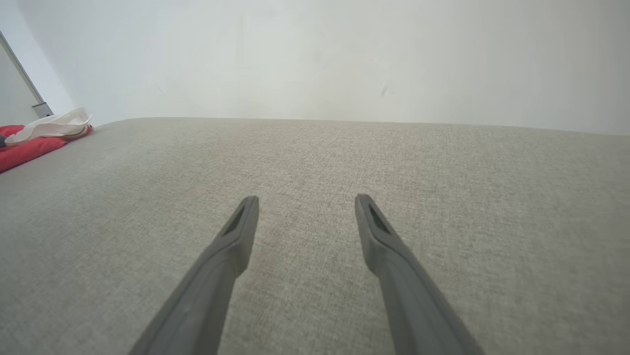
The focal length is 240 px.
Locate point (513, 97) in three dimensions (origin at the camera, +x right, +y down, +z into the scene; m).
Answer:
(0.293, -0.146, 0.348)

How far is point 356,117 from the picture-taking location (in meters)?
0.460

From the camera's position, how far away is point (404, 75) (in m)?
0.391

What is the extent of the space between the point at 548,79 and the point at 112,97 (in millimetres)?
1034

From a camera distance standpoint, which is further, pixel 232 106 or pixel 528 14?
pixel 232 106

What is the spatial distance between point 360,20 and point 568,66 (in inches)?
11.70

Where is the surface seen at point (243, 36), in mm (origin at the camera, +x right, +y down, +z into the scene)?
(-139, -307, 460)

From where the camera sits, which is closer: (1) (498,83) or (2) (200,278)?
(2) (200,278)

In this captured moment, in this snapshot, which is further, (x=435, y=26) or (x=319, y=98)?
(x=319, y=98)

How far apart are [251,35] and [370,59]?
23.3 centimetres

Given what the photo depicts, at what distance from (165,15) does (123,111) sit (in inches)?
15.08

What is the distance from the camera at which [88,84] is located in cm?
72.5

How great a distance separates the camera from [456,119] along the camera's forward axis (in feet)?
1.296

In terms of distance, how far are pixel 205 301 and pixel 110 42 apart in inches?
33.36

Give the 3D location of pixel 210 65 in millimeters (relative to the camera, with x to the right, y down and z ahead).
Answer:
(-232, -286, 523)

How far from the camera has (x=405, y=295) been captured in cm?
6.7

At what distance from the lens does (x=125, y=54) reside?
1.970ft

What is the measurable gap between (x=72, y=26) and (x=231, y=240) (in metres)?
0.972

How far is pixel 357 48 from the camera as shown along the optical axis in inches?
15.60

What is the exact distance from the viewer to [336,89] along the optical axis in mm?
447

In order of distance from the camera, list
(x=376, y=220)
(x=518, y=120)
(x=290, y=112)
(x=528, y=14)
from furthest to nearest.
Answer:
(x=290, y=112) > (x=518, y=120) > (x=528, y=14) > (x=376, y=220)

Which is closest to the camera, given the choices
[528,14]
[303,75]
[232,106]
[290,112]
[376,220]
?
[376,220]

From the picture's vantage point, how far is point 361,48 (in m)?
0.393
